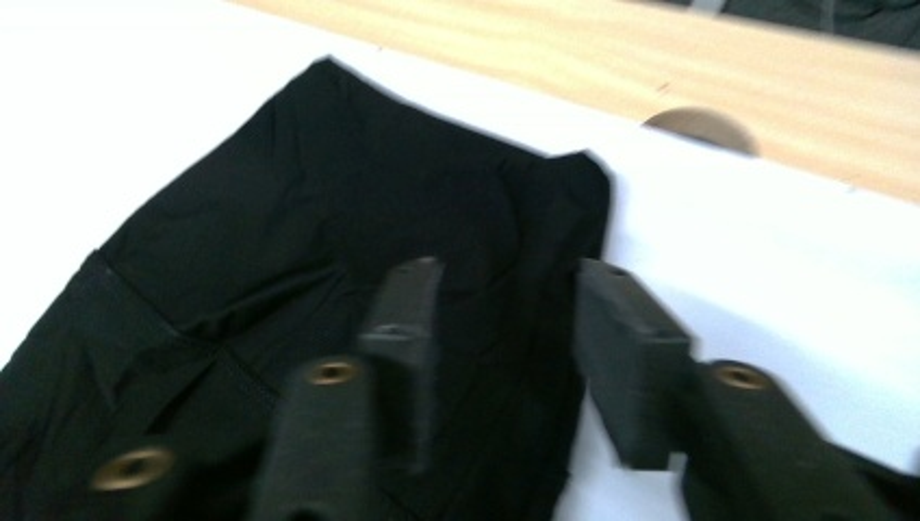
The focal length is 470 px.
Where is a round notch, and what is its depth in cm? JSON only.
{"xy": [701, 126], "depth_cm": 20.5}
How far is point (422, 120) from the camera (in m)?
0.18
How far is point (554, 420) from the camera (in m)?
0.13
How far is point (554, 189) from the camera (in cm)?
15.3
